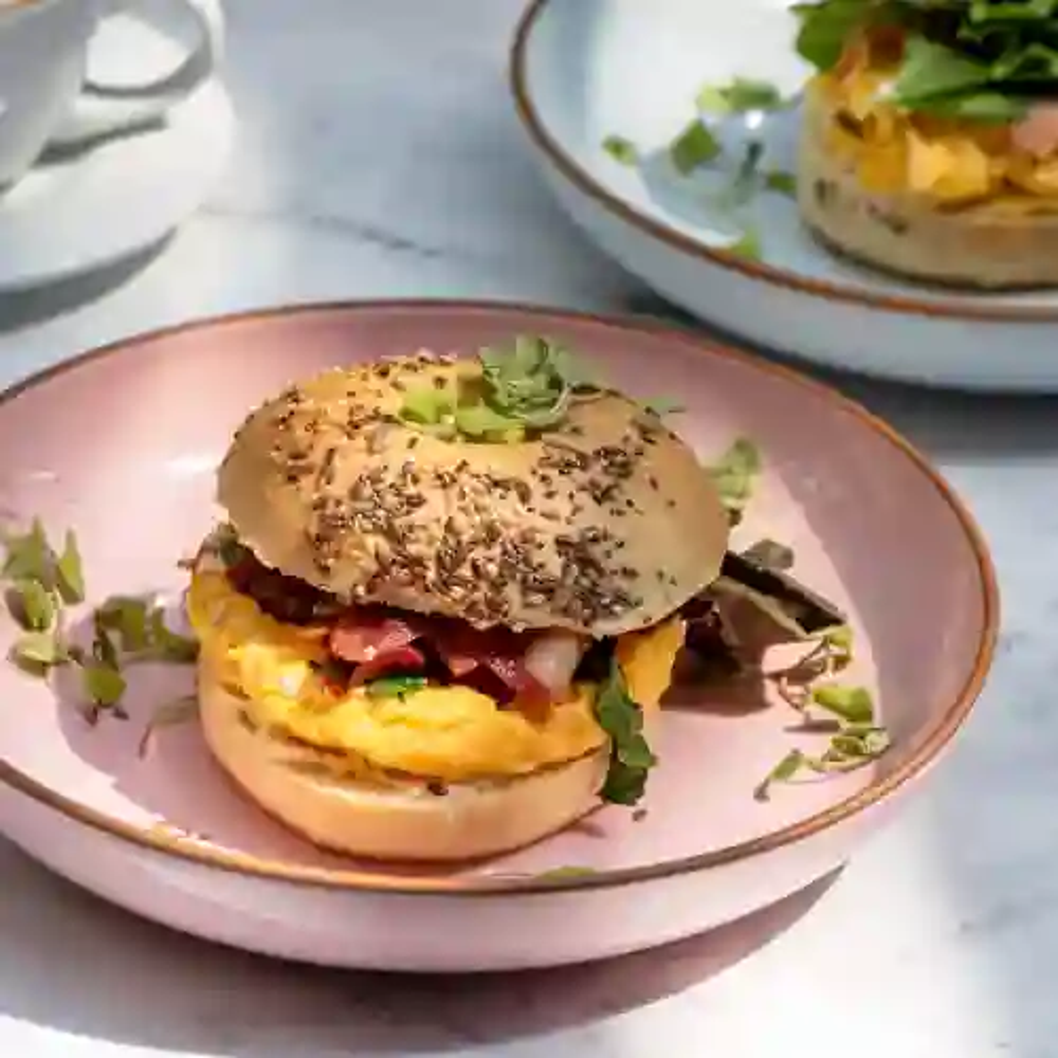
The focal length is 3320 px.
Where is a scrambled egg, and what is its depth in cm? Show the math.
Location: (411, 720)
Endpoints: (204, 661), (657, 703)
Apparent span = √((657 - 204)² + (703 - 661)²) = 455 px
Actual span ≈ 9.2 cm
Distance from the camera = focal length × actual span / apparent span = 3320 × 9.2 / 455 = 67.1 cm
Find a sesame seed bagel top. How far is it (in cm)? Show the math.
Location: (472, 506)
Endpoints: (223, 464), (726, 540)
Apparent span = √((726 - 223)² + (540 - 464)²) = 509 px
Actual span ≈ 10.6 cm
Distance from the camera = focal length × actual span / apparent span = 3320 × 10.6 / 509 = 69.1 cm
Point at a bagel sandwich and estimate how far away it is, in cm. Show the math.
Location: (445, 602)
Endpoints: (242, 788), (657, 415)
Apparent span = √((657 - 242)² + (788 - 415)²) = 558 px
Actual span ≈ 11.5 cm
Distance from the camera = focal length × actual span / apparent span = 3320 × 11.5 / 558 = 68.4 cm
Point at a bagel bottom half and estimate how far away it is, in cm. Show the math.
Location: (394, 803)
Endpoints: (216, 760), (589, 811)
Apparent span = √((589 - 216)² + (811 - 760)²) = 376 px
Actual span ≈ 7.6 cm
Distance from the camera = focal length × actual span / apparent span = 3320 × 7.6 / 376 = 67.1 cm
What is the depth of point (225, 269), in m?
0.930
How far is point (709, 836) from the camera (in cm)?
69.6
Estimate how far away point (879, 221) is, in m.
0.892
